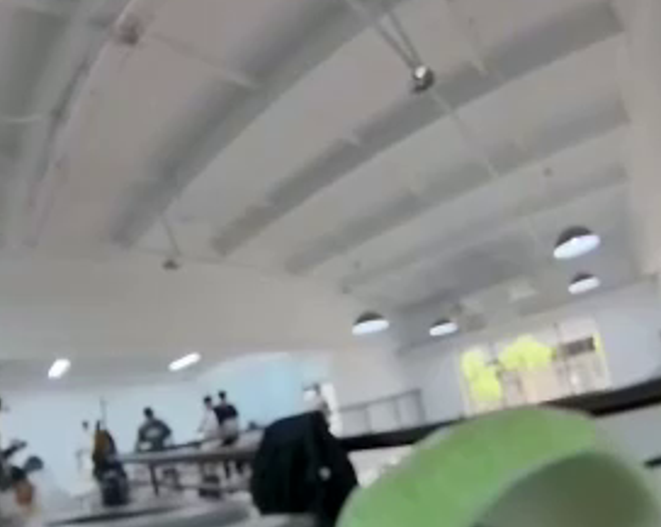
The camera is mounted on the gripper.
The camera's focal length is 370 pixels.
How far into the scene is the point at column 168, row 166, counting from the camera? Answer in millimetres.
3512
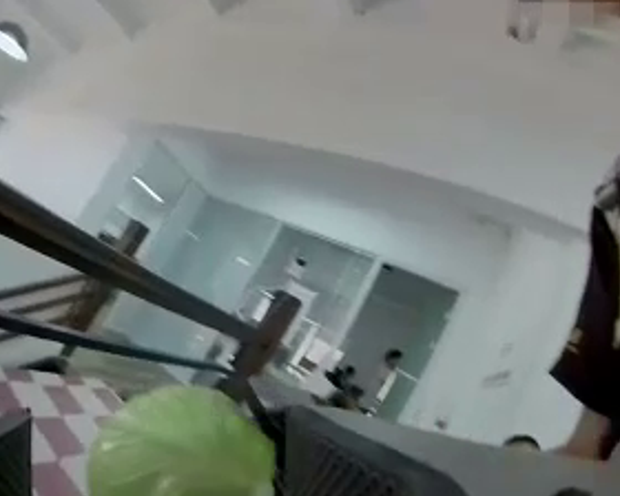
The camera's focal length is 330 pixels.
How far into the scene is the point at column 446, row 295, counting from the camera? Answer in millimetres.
3737
